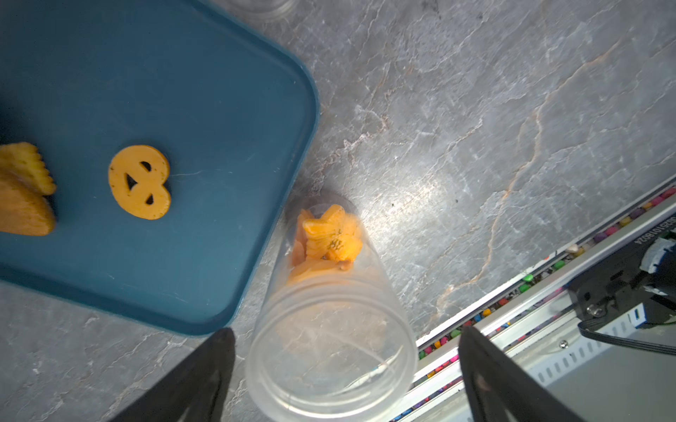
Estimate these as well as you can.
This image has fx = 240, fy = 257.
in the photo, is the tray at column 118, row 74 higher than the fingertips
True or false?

True.

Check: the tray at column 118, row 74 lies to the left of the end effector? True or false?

true

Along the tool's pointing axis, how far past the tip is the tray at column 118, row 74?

108mm more.

